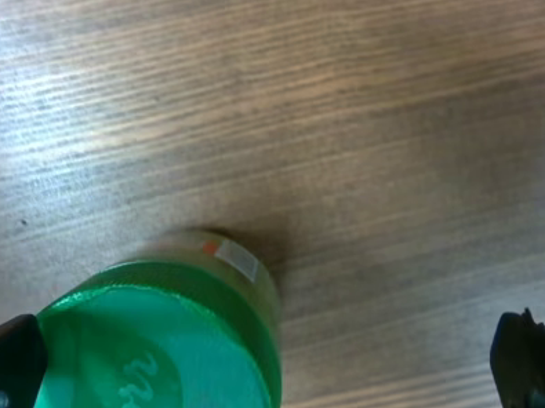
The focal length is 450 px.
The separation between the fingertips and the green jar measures 23 millimetres.
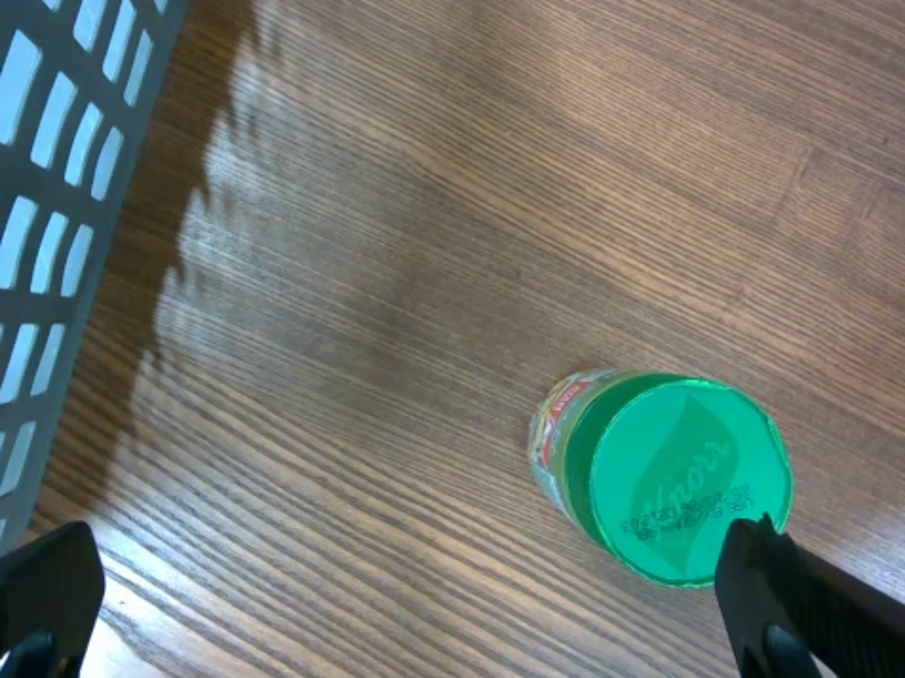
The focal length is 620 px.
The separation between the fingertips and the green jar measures 124 millimetres.
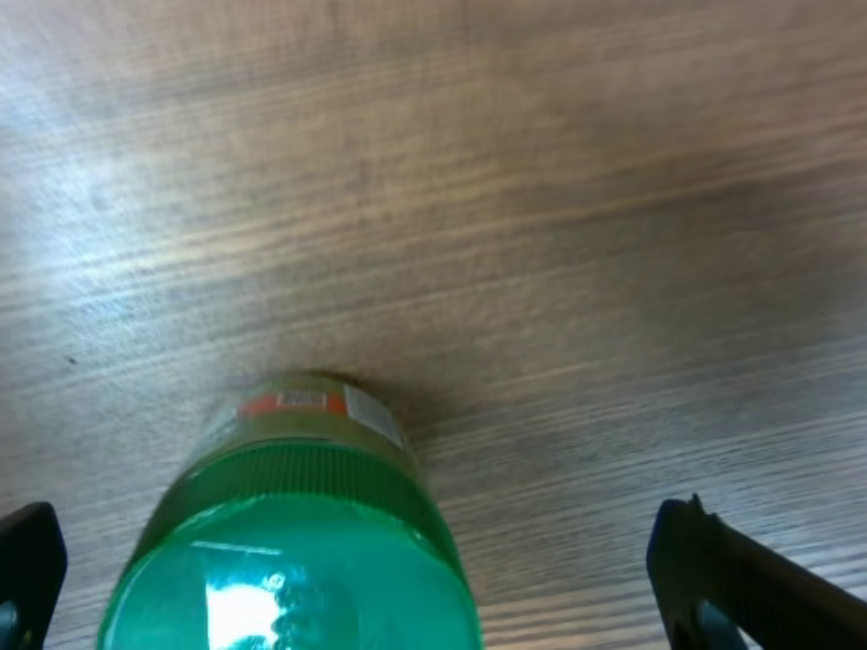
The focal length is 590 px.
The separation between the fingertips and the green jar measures 10 millimetres.
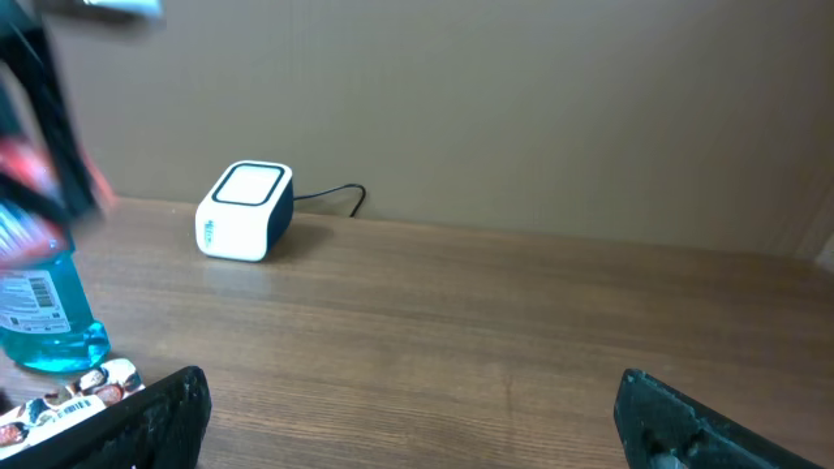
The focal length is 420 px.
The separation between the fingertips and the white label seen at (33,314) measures 352 millimetres.
